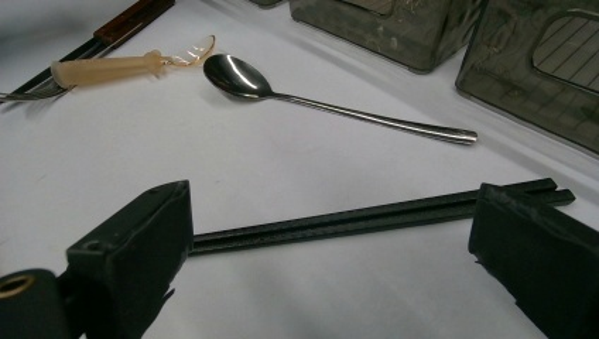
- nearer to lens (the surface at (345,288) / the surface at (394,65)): The surface at (345,288)
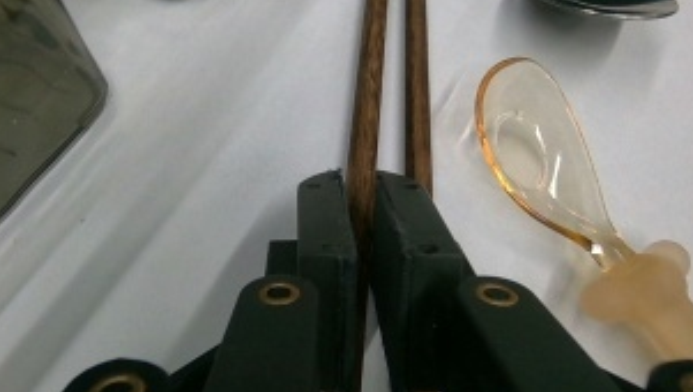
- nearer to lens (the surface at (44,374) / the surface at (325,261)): The surface at (325,261)
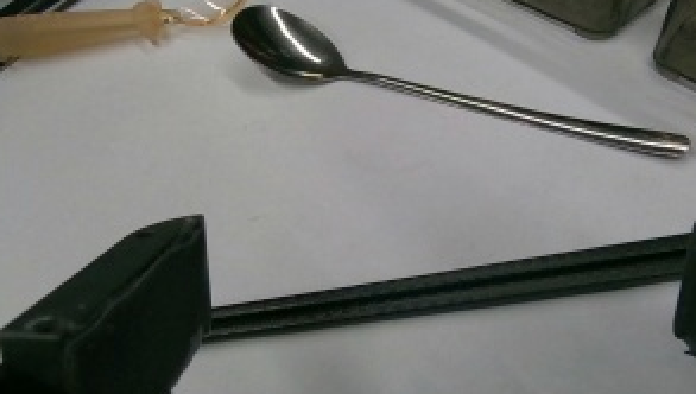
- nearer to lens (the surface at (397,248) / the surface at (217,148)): The surface at (397,248)
